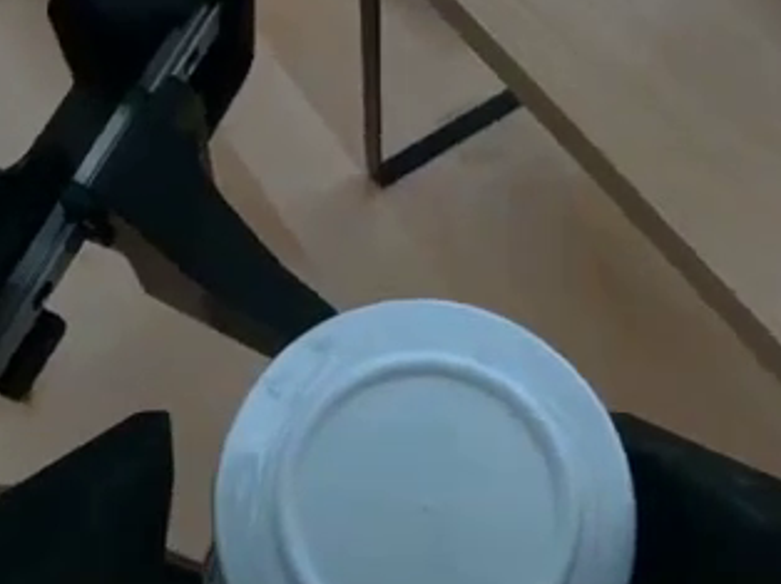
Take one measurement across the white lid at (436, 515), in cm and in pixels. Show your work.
True size: about 4.4 cm
Edge pixels: (215, 515), (633, 515)
Size in the image = 633 - 215 = 418 px
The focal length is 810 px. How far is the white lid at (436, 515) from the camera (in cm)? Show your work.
Distance = focal length * true size / size in the image = 810 * 4.4 / 418 = 8.5 cm
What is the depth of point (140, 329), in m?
0.352
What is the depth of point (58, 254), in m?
0.159
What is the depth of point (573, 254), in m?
0.348
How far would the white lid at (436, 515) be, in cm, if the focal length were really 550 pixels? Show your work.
Distance = focal length * true size / size in the image = 550 * 4.4 / 418 = 5.8 cm
